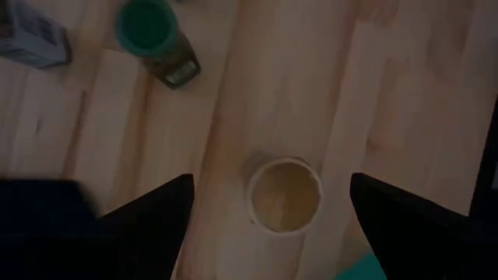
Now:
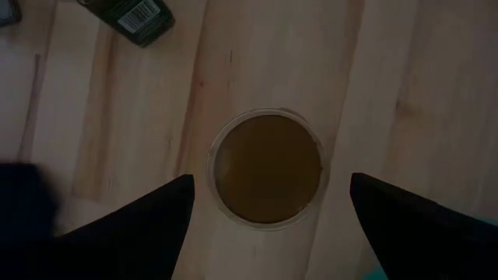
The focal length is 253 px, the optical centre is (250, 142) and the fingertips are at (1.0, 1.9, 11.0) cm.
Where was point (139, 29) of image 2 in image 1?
[178, 80]
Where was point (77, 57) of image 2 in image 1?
[118, 95]
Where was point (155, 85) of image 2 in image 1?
[182, 120]
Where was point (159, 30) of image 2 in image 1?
[189, 78]
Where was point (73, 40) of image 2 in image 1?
[115, 81]
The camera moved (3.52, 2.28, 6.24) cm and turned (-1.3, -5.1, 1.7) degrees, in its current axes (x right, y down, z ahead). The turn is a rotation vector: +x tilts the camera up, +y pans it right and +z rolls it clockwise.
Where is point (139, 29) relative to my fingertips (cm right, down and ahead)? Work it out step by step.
In image 1: (178, 80)
Lens distortion: small
Corrected for the turn = (178, 80) rotated by (1.3, 5.1, -1.7) degrees = (200, 77)
Parallax in x = 200 − 139 = 61 px
Pixels from centre = 200 − 250 = -50 px
Depth = (focal length × move right − pixels from centre × move ahead) ÷ parallax = (253 × 3.52 − (-50) × 6.24) ÷ 61 = (890.56 − (-312)) ÷ 61 = 1202.56 ÷ 61 = 19.7 cm
Right of the camera = (x − centre x) × depth ÷ focal length = (139 − 250) × 19.7 ÷ 253 = -8.6 cm
Down from the camera = (y − centre y) × depth ÷ focal length = (29 − 142) × 19.7 ÷ 253 = -8.8 cm
From the fingertips = (right, down, depth) − fingertips = (-8.6, -8.8, 19.7) − (1.0, 1.9, 11.0) = (-9.6, -10.7, 8.7) cm
Between the fingers? no
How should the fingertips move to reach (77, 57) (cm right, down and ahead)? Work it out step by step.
In image 1: (118, 95)
Lens distortion: small
Corrected for the turn = (118, 95) rotated by (1.3, 5.1, -1.7) degrees = (144, 95)
Parallax in x = 144 − 77 = 67 px
Pixels from centre = 144 − 250 = -106 px
Depth = (focal length × move right − pixels from centre × move ahead) ÷ parallax = (253 × 3.52 − (-106) × 6.24) ÷ 67 = (890.56 − (-661.44)) ÷ 67 = 1552 ÷ 67 = 23.2 cm
Right of the camera ≈ -16.1 cm
Down from the camera ≈ -7.8 cm
From the fingertips = (right, down, depth) − fingertips = (-16.1, -7.8, 23.2) − (1.0, 1.9, 11.0) = (-17.1, -9.7, 12.2) cm
Between the fingers? no
